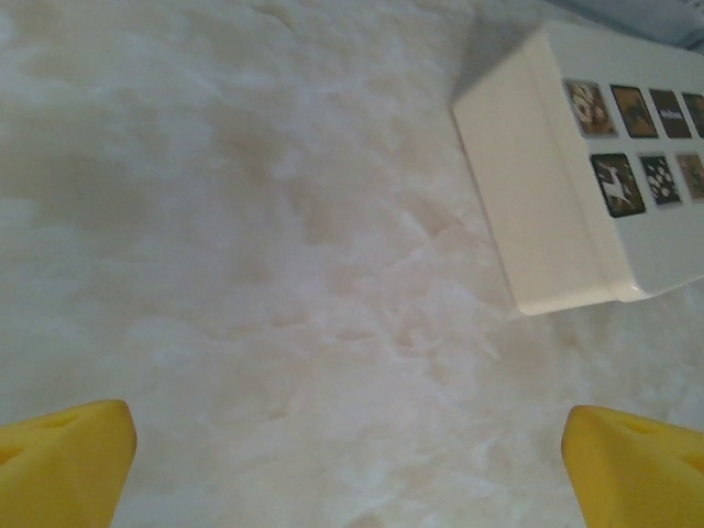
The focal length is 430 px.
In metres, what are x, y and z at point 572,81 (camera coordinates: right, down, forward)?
(0.135, -0.110, 0.254)

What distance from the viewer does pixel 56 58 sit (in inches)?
8.02

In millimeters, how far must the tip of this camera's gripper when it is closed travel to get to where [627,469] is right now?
52

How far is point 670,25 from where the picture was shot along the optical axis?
0.576 m

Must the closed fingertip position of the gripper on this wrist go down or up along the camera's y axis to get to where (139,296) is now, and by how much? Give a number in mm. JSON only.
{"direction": "up", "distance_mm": 21}

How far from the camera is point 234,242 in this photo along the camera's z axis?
0.727ft

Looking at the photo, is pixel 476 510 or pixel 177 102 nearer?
pixel 177 102

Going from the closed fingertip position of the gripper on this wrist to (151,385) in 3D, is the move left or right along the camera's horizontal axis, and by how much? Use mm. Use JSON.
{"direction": "left", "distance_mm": 85}

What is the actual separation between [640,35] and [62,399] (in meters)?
0.736

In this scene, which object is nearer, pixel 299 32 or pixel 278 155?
pixel 278 155

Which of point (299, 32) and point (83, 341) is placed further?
point (299, 32)

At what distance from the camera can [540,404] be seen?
0.960 feet

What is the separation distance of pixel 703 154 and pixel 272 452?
1.190 ft

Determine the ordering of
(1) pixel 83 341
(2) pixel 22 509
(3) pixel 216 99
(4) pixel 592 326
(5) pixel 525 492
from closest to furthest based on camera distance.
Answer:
(2) pixel 22 509, (1) pixel 83 341, (3) pixel 216 99, (5) pixel 525 492, (4) pixel 592 326

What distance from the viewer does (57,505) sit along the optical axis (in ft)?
0.235

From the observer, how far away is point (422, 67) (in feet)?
1.070

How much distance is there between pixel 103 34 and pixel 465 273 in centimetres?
24.9

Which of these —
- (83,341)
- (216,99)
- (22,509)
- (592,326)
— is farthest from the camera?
(592,326)

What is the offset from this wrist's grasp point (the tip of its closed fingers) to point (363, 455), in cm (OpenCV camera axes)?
(0.9, 6.4, 13.0)

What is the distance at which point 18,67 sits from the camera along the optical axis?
19.5cm

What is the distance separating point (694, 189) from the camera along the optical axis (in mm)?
296

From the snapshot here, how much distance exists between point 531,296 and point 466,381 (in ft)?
0.248

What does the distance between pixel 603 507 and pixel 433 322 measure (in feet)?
0.612

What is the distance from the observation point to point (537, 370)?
0.299m

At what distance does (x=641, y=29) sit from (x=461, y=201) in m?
0.492

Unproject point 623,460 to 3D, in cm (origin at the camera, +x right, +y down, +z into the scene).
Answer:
(4.9, 3.4, 7.6)

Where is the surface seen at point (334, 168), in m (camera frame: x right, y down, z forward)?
(-0.006, -0.060, 0.263)
